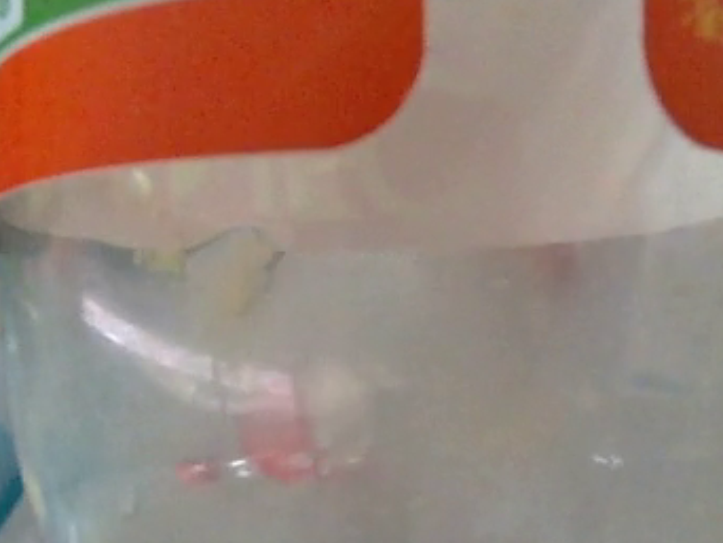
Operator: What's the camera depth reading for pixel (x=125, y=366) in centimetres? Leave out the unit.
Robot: 6.2
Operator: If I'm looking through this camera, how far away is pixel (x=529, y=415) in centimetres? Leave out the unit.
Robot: 5.9
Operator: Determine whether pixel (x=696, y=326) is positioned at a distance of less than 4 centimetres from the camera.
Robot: no
